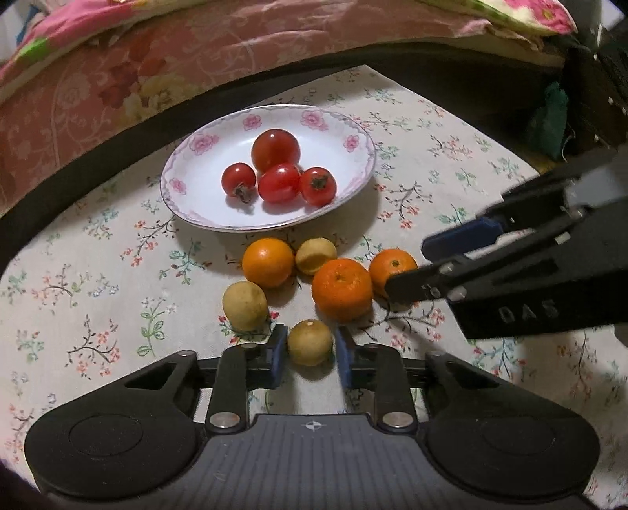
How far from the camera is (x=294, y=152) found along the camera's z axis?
0.760 ft

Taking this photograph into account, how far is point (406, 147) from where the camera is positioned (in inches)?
11.24

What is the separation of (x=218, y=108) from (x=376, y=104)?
203 millimetres

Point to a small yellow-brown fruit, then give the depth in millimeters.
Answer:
(309, 342), 145 millimeters

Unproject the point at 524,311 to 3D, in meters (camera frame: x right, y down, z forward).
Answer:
(0.065, 0.014, 0.073)

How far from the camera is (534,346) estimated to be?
158 mm

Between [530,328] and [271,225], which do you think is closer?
[530,328]

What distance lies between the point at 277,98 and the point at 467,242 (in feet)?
0.946

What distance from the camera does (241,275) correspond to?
0.656ft

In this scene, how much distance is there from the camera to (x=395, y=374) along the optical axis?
0.278ft

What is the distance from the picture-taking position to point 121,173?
0.900 feet

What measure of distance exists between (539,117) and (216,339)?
1255 millimetres

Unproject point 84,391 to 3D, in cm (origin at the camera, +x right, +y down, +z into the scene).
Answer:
(-16.0, 8.7, 14.3)

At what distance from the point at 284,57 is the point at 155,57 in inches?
6.07

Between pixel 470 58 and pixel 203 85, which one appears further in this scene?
pixel 470 58

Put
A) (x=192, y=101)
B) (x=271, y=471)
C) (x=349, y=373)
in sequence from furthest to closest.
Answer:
(x=192, y=101)
(x=349, y=373)
(x=271, y=471)

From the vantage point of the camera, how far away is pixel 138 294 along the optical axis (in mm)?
191

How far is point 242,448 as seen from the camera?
4.9 centimetres
